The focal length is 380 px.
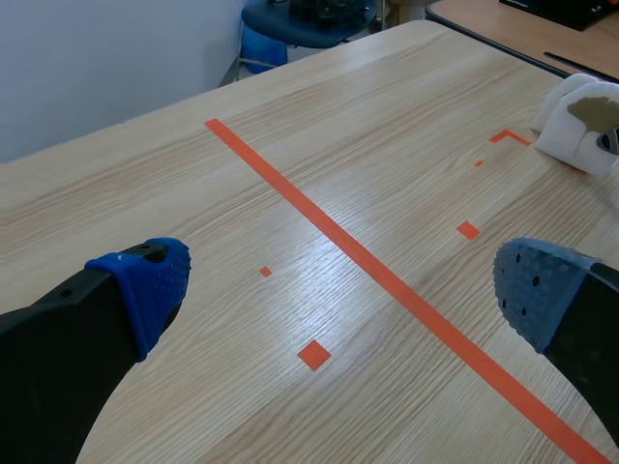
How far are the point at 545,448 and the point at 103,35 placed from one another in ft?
3.80

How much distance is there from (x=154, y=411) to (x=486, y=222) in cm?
35.9

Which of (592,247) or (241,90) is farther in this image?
(241,90)

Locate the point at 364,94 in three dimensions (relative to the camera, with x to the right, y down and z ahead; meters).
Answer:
(0.075, -0.213, 0.555)

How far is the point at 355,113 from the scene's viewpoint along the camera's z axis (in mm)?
523

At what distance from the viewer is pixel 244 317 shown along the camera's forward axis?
0.32 meters

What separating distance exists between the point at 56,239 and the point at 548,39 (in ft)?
2.87

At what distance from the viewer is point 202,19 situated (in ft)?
4.55

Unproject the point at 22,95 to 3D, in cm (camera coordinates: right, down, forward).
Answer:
(-58.4, -29.1, 75.6)

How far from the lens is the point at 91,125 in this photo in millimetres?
958

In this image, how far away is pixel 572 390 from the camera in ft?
0.98

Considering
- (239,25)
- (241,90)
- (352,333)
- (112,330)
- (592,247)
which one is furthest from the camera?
(239,25)

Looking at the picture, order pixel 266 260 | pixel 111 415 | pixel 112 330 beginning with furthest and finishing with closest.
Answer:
1. pixel 266 260
2. pixel 111 415
3. pixel 112 330

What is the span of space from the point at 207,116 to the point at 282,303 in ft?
0.97

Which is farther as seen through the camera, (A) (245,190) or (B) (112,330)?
(A) (245,190)

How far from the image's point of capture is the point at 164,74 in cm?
123.5

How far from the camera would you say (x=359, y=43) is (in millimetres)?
660

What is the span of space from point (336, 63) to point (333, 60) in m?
0.01

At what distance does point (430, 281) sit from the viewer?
1.164 ft

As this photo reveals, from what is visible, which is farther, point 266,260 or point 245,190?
point 245,190

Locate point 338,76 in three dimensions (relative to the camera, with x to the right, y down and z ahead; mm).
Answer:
(40, -251, 583)

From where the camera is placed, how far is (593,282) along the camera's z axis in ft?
0.26

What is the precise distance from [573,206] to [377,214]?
23.3 cm
